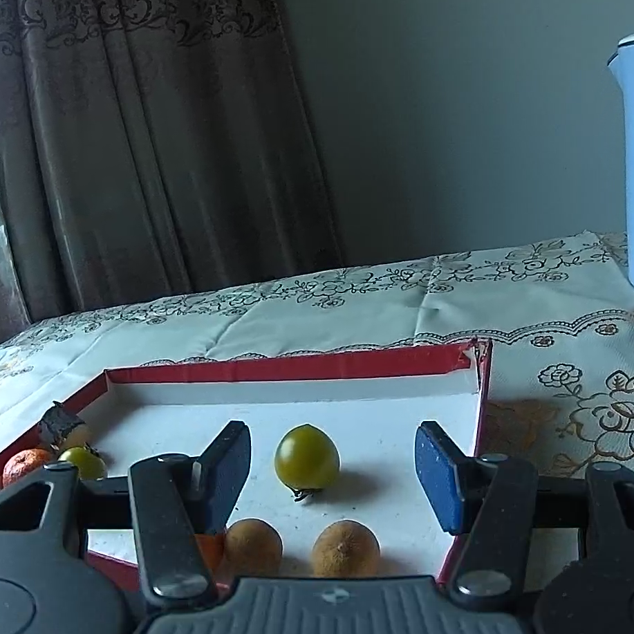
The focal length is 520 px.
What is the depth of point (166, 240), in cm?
103.6
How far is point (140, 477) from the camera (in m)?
0.085
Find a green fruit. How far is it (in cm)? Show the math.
Position in the image: (305, 461)
Edges: (287, 433), (324, 488)
Size in pixels = √((324 − 287)² + (488 − 433)²) = 66 px
Real size ≈ 3.5 cm
Depth = focal length × real size / size in pixels = 520 × 3.5 / 66 = 27.6 cm
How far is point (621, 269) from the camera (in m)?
0.459
